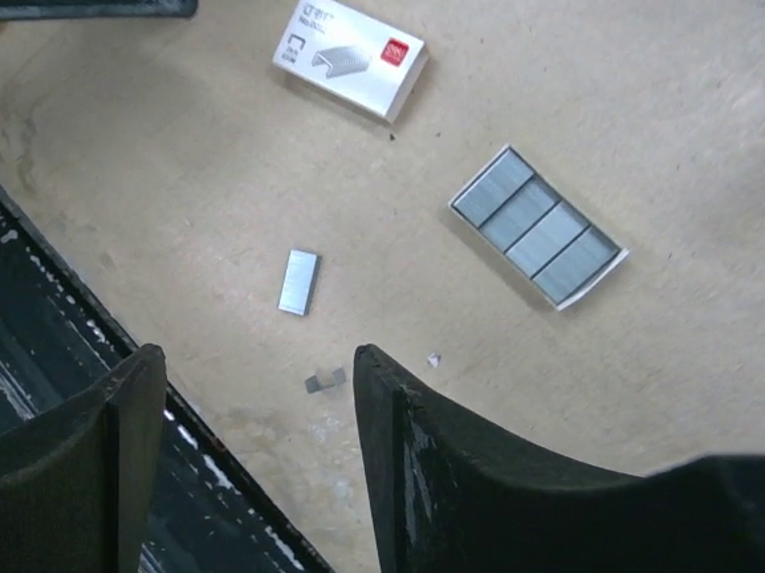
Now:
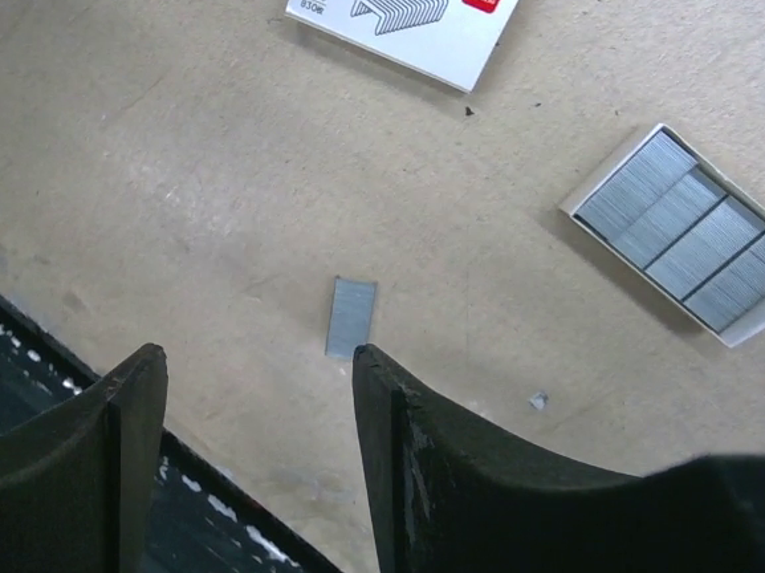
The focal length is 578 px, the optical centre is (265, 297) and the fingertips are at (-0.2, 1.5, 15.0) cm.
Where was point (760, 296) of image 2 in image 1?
[586, 277]
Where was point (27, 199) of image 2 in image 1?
[88, 183]
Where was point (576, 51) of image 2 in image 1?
[463, 100]
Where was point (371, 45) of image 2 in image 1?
[326, 85]
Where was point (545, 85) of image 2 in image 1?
[444, 122]
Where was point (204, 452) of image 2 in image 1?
[182, 389]
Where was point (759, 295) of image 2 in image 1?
[585, 276]
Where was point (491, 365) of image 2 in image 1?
[399, 328]
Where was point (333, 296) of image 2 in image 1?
[288, 265]
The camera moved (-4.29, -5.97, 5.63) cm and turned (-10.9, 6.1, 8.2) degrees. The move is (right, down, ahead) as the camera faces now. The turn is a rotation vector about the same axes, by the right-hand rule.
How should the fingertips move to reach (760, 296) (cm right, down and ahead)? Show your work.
Same point in image 1: (586, 277)
Lens distortion: small
Corrected for the turn = (586, 277) rotated by (10.9, -6.1, -8.2) degrees = (505, 128)
Parallax in x = 505 - 760 = -255 px
Pixels from centre = 505 - 265 = 240 px
Depth = (focal length · move right - pixels from centre · move ahead) / parallax = (578 · (-4.29) - 240 · 5.63) / (-255) = (-2479.62 - 1351.2) / (-255) = -3830.82 / (-255) = 15.0 cm
Right of the camera ≈ 13.1 cm
Down from the camera ≈ 0.0 cm
Offset = (right, down, depth) - fingertips = (13.1, 0.0, 15.0) - (-0.2, 1.5, 15.0) = (13.3, -1.5, 0.0) cm
Would closing now pinch that exact spot? no
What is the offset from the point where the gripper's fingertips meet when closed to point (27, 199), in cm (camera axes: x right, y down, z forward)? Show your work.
Same point in image 1: (88, 183)
Lens distortion: small
Corrected for the turn = (88, 183) rotated by (10.9, -6.1, -8.2) degrees = (-18, 90)
Parallax in y = 90 - 199 = -109 px
Pixels from centre = 90 - 297 = -207 px
Depth = (focal length · move down - pixels from centre · move ahead) / parallax = (578 · (-5.97) - (-207) · 5.63) / (-109) = (-3450.66 - (-1165.41)) / (-109) = -2285.25 / (-109) = 21.0 cm
Right of the camera = (x - centre x) · depth / focal length = (27 - 265) · 21.0 / 578 = -8.6 cm
Down from the camera = (y - centre y) · depth / focal length = (199 - 297) · 21.0 / 578 = -3.6 cm
Offset = (right, down, depth) - fingertips = (-8.6, -3.6, 21.0) - (-0.2, 1.5, 15.0) = (-8.4, -5.1, 6.0) cm
Would closing now pinch that exact spot? no
